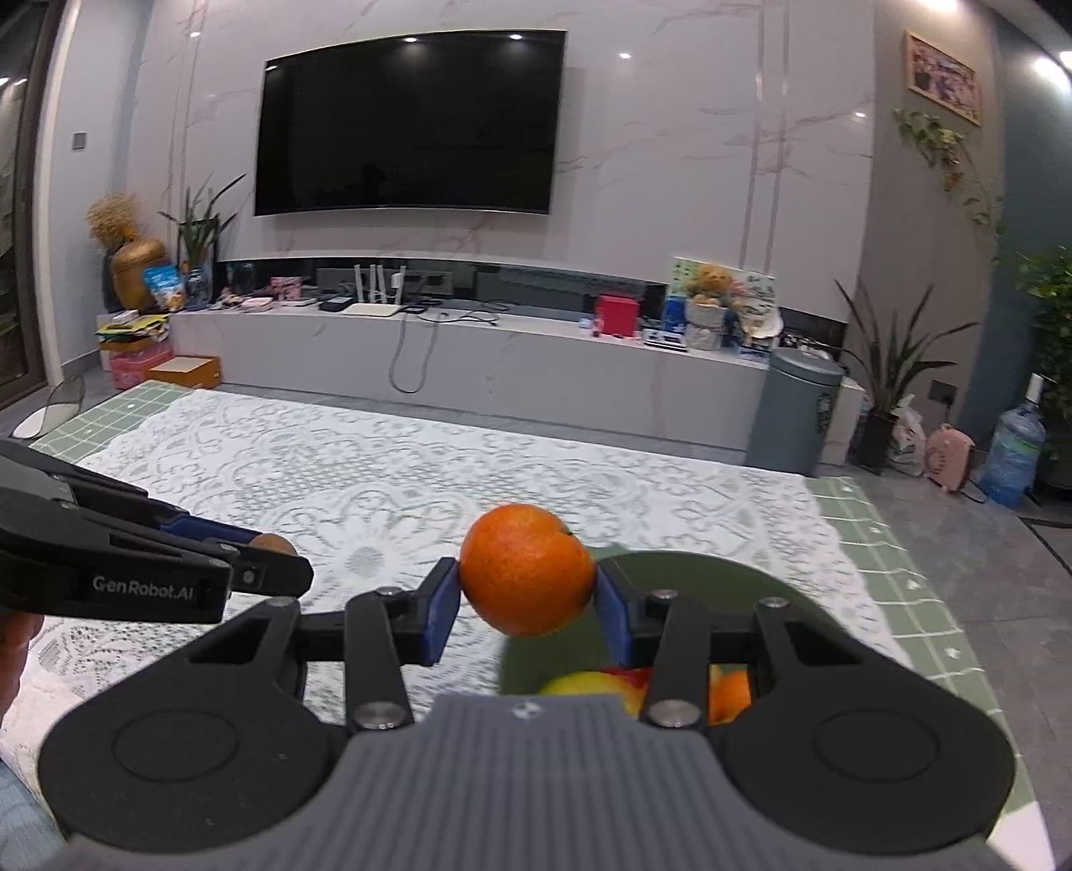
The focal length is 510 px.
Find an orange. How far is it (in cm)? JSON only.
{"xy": [526, 575], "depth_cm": 13.2}
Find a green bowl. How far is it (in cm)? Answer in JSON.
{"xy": [731, 587], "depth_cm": 28.5}
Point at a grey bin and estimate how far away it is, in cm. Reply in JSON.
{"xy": [802, 385], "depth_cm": 131.0}
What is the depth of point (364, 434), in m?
0.597
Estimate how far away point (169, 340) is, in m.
1.816
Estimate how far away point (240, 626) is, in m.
0.078
